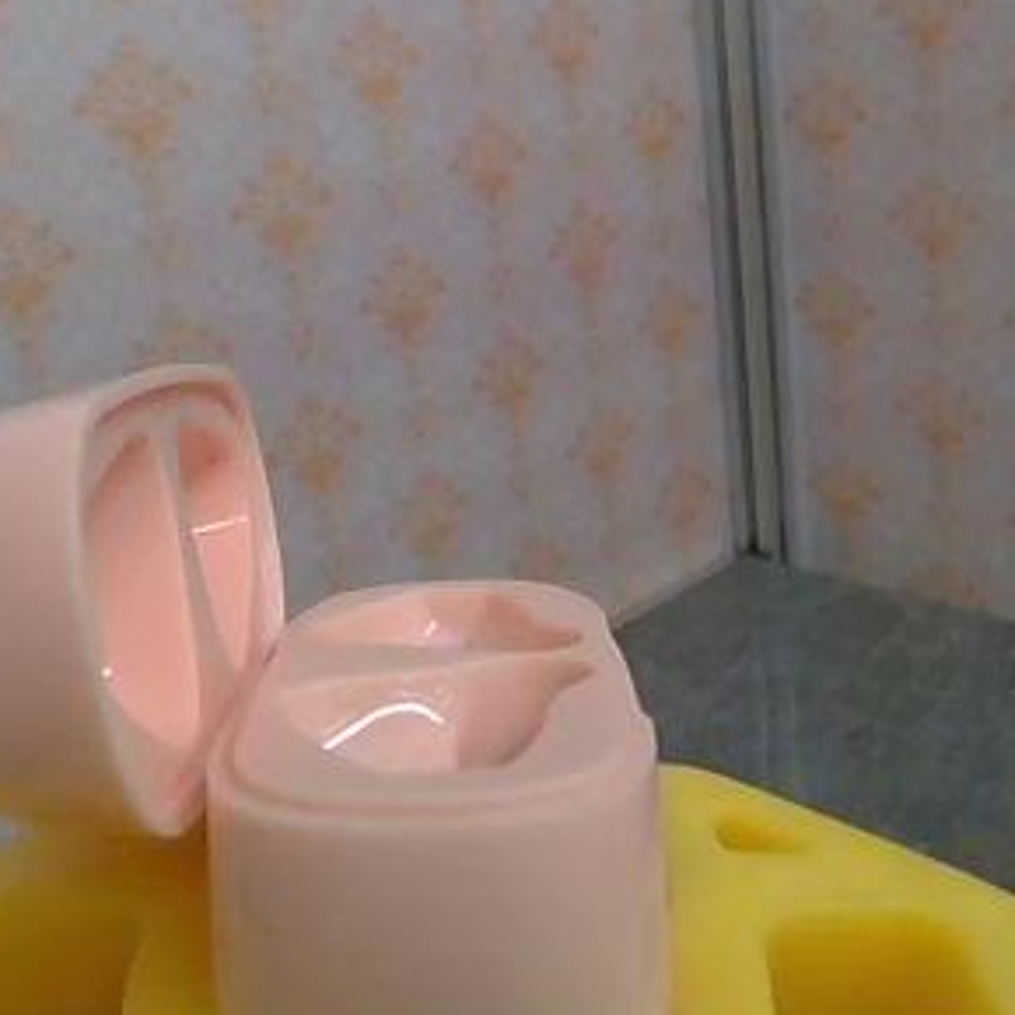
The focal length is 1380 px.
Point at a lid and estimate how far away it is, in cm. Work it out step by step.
Location: (75, 596)
Endpoints: (43, 399), (105, 829)
Size in the image = √((105 − 43)² + (829 − 399)²) = 434 px
Actual size ≈ 2.1 cm
Distance = focal length × actual size ÷ size in the image = 1380 × 2.1 ÷ 434 = 6.7 cm
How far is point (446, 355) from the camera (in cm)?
76.4
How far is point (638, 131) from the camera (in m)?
0.85
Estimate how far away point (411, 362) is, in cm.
74.7
